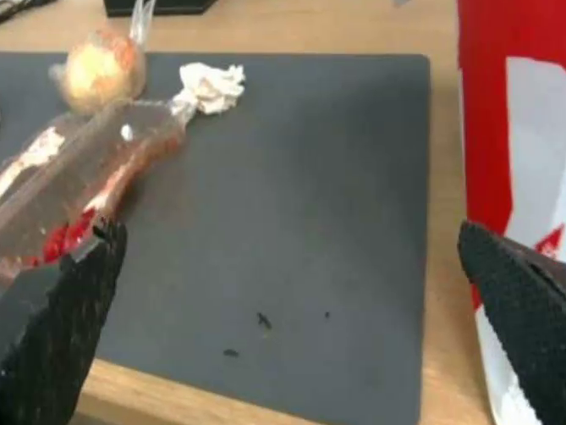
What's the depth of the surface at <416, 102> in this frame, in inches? Close to 17.8 in.
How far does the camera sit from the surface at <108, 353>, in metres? That's 0.270 m.
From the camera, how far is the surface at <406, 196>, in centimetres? It's roughly 35.0 cm from the lens.
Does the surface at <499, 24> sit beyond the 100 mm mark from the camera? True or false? true
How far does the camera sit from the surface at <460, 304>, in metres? About 0.271 m from the camera.
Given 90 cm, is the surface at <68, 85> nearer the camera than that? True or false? true
